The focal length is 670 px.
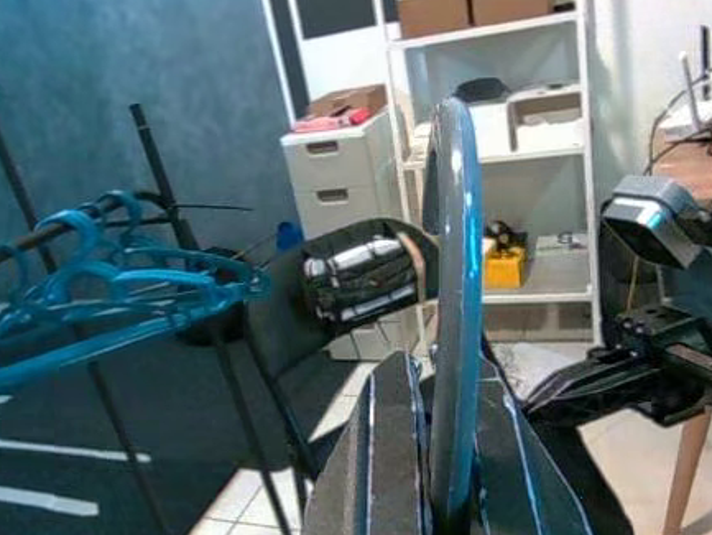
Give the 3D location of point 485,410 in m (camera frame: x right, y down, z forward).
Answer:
(0.016, 0.018, 0.083)

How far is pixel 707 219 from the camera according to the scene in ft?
1.119

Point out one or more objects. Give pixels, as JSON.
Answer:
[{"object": "hook", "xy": [454, 270]}]

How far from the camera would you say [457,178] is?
0.236ft

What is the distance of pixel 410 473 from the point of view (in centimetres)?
7.4

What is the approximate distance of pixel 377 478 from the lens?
0.074 metres

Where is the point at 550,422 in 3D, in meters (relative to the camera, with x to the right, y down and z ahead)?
(0.109, 0.087, 0.367)

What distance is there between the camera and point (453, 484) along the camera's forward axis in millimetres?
70

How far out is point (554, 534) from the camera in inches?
2.63

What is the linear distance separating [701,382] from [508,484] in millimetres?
334

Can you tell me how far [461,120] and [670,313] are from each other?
1.175ft

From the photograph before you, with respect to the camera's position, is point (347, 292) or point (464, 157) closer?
point (464, 157)

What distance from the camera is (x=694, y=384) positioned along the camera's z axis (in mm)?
361

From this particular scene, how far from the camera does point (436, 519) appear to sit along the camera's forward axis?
0.229 ft

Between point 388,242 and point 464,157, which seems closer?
point 464,157

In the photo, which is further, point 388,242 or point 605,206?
point 388,242
